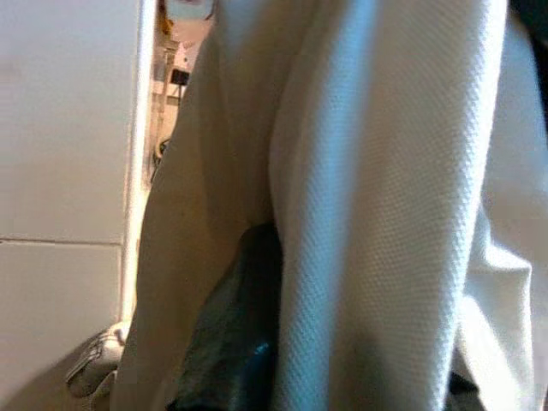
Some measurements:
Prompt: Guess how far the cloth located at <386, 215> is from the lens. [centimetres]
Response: Around 5.7 cm.

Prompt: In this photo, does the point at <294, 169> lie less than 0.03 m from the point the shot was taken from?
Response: No.

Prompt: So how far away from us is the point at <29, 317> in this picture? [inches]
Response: Around 12.7 in.

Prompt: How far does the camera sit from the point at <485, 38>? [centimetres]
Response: Around 5.4 cm.

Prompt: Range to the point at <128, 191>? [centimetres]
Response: Around 31.9 cm.

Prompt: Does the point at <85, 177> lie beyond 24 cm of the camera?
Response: Yes.

